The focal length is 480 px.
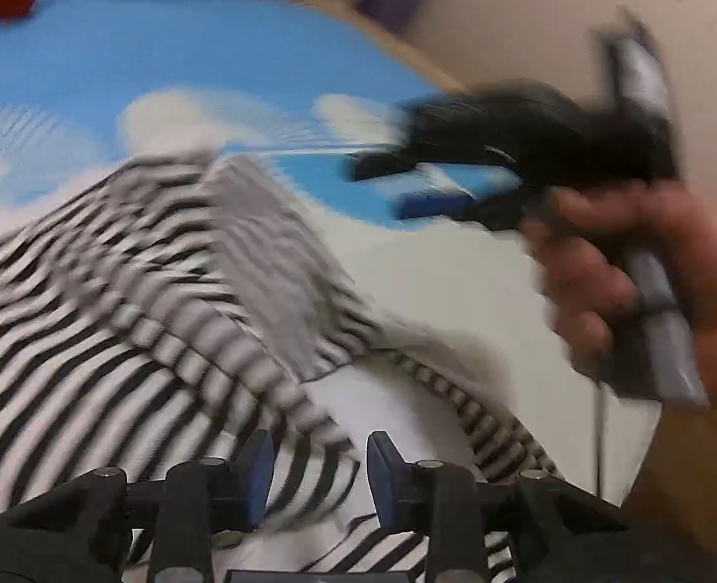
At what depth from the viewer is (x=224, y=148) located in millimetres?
510

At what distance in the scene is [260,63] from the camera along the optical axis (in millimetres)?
740

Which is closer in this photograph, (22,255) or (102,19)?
(22,255)

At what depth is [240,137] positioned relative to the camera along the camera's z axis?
54.2cm

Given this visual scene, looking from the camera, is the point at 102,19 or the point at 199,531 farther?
the point at 102,19

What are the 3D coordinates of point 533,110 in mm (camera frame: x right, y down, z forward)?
(72, -74, 176)

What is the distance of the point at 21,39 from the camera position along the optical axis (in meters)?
0.500

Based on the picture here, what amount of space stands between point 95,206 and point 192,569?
0.351m

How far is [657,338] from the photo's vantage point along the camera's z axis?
0.166m

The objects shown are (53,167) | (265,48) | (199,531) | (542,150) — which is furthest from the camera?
(265,48)

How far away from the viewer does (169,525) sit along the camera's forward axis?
0.229 ft

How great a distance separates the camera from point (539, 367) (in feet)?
1.658

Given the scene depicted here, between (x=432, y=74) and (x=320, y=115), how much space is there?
520mm

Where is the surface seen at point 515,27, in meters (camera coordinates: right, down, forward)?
(0.488, -0.809, 1.240)

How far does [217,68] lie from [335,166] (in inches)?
10.76

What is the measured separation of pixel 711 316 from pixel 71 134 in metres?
0.539

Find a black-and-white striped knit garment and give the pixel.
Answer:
[91,346]

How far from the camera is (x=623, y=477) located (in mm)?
448
